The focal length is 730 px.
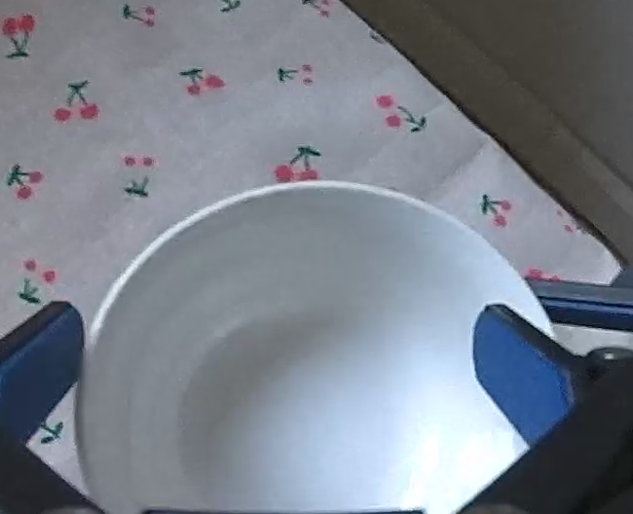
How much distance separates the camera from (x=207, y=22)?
0.212 m

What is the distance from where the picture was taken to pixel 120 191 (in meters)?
0.190

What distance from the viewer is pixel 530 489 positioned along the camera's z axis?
0.070 m

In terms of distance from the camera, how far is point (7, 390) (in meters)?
0.098

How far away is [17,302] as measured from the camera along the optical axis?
174 mm

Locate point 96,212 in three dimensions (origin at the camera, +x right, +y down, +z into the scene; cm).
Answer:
(-5.8, -1.1, 18.6)

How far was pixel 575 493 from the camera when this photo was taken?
69 mm

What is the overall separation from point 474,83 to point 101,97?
2.108 feet

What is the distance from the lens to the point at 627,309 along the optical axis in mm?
143

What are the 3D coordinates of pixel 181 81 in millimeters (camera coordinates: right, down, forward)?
(-39, -51, 204)

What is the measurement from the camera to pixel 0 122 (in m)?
0.189

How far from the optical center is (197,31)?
21.1 centimetres

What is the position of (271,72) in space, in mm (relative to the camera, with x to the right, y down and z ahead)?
(-13, -54, 210)

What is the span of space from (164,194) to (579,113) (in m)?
0.601
